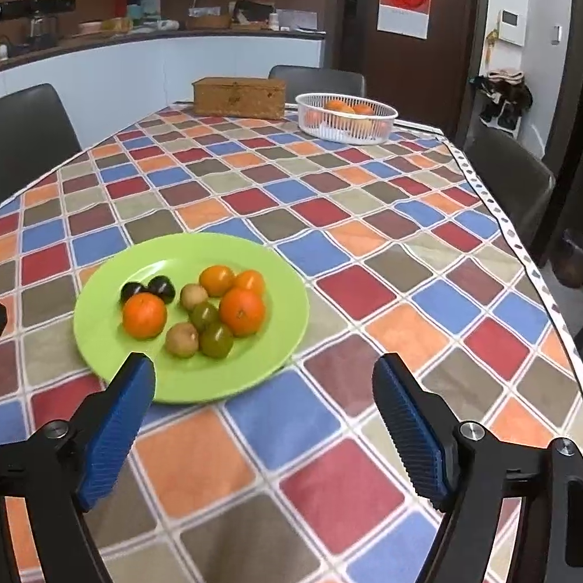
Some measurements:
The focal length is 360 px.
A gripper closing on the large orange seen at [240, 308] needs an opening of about 3.7 cm.
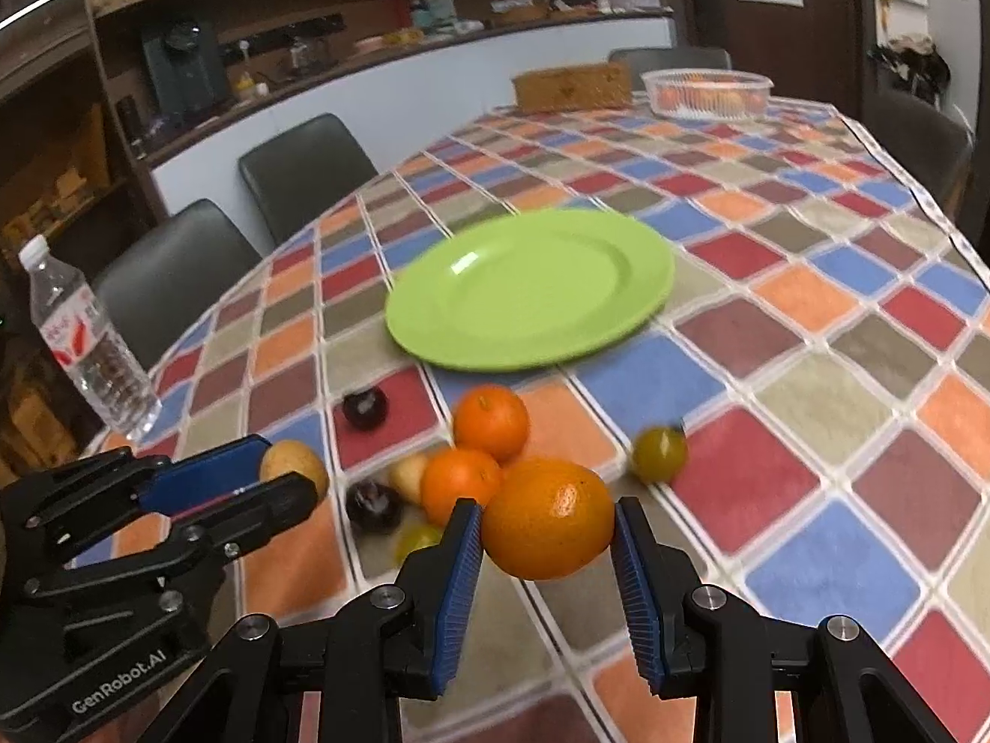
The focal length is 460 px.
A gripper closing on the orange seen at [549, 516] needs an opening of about 3.3 cm.
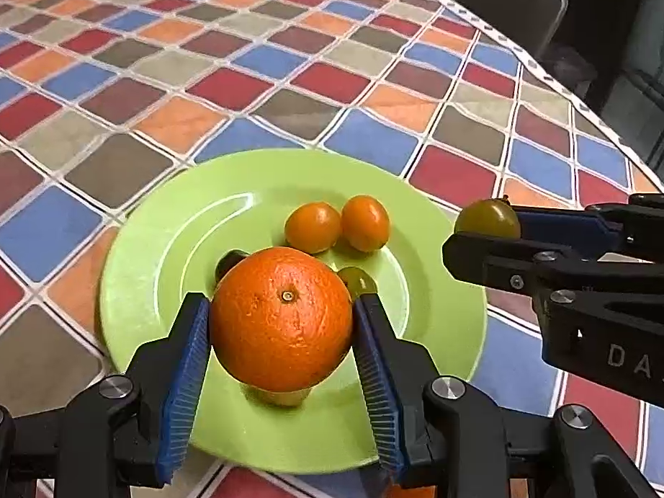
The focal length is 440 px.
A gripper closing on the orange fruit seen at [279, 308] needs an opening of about 3.5 cm.
